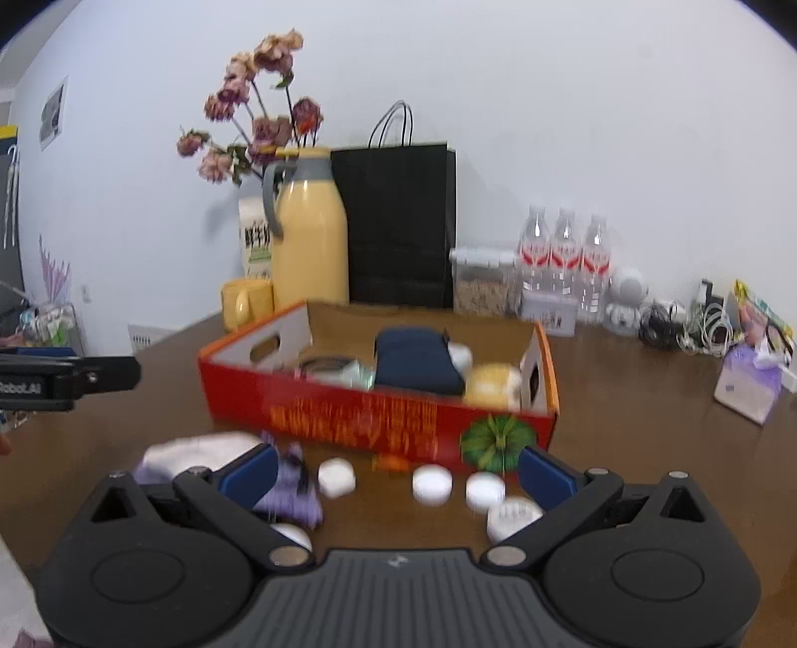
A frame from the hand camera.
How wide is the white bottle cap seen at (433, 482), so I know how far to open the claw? 3.0 cm
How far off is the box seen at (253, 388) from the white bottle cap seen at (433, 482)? 17.5 cm
